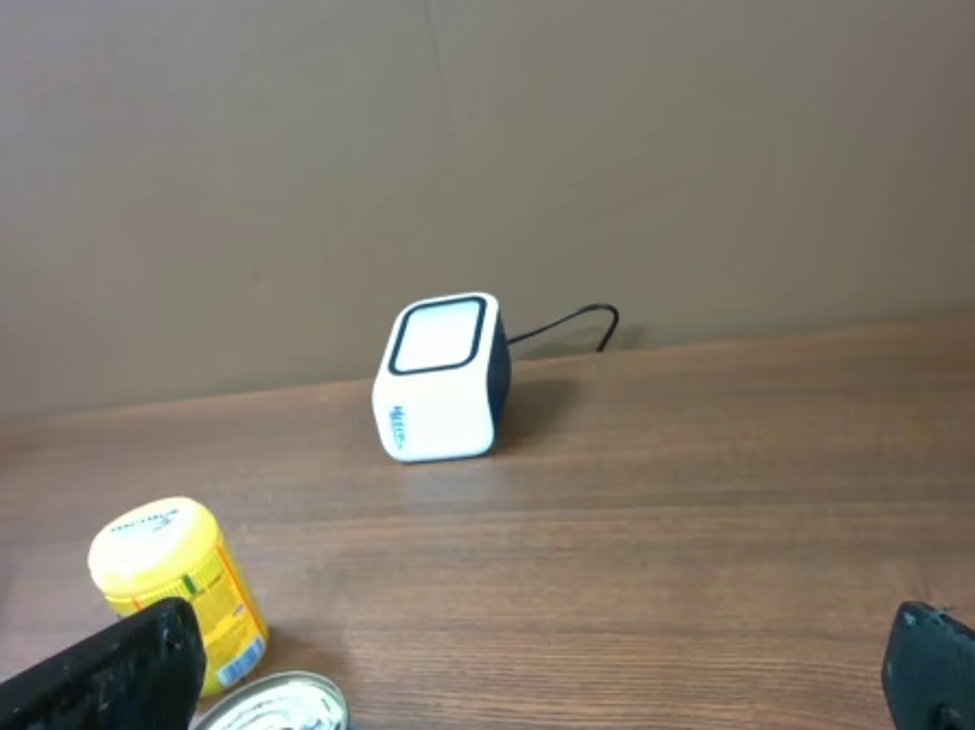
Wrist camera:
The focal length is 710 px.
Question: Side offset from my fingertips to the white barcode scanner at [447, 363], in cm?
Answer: left by 7.5

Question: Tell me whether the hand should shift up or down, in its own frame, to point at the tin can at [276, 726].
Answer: down

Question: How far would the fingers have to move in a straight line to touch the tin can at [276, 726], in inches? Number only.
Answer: 10.0

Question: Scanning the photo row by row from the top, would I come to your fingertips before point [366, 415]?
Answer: no

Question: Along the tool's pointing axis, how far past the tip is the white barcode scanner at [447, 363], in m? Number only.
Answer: 0.409

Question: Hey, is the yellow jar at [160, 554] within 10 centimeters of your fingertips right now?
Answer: no

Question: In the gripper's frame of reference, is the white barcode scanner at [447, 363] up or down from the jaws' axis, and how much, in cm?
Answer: down by 14.1

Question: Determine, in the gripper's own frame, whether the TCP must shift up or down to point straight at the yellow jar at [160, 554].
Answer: down

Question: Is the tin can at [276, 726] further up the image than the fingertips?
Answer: no

